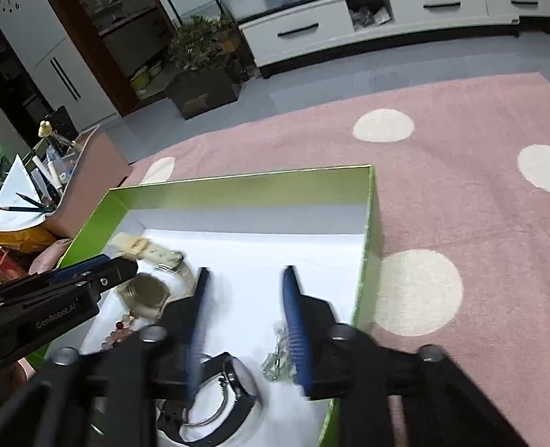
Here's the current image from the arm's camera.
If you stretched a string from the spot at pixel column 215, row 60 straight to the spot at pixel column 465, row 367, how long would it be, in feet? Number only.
5.9

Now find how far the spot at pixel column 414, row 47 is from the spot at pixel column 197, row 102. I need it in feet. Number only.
4.3

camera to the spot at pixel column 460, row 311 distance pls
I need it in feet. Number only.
0.6

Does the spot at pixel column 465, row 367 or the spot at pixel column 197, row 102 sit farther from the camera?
spot at pixel column 197, row 102

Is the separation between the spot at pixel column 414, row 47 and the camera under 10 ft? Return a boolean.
true

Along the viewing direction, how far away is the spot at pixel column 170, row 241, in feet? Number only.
1.0

